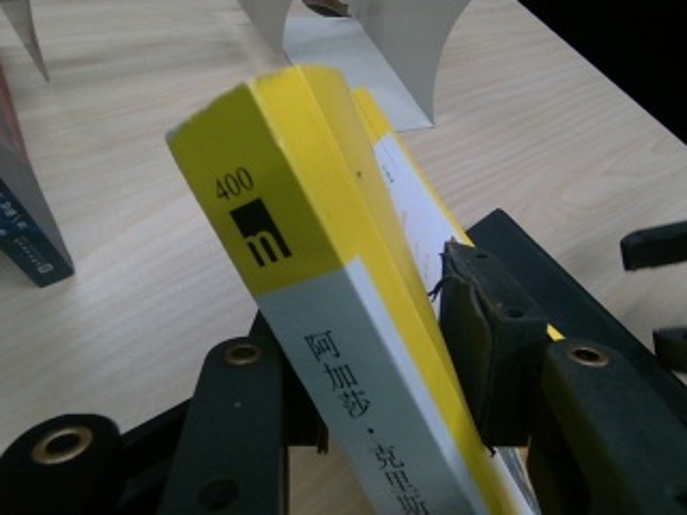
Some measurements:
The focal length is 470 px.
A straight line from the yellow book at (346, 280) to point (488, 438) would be 1.6 inches long.
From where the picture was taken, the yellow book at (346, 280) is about 2.5 inches away.
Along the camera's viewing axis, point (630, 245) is 9.8 inches out.
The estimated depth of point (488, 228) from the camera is 10.0 inches.
